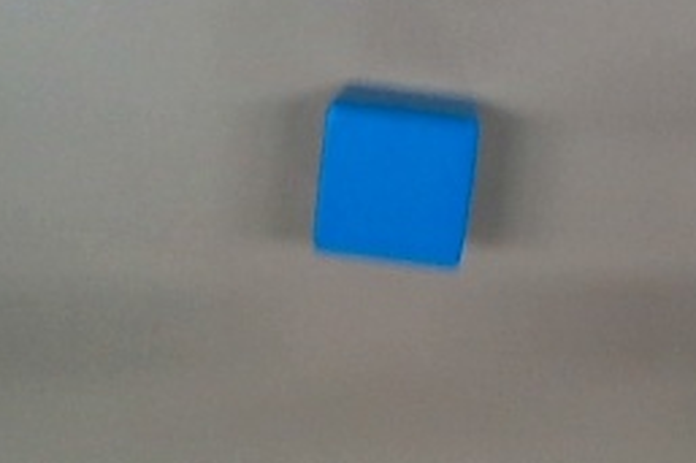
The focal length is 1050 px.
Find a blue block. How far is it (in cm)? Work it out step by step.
Position in the image: (399, 150)
Opposite edges: (319, 165), (472, 185)
Size in pixels = √((472 - 319)² + (185 - 165)²) = 154 px
Actual size ≈ 4.9 cm
Depth = focal length × actual size / size in pixels = 1050 × 4.9 / 154 = 33.4 cm
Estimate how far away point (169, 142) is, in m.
0.380
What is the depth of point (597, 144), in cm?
38.5
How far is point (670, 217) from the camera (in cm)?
39.2
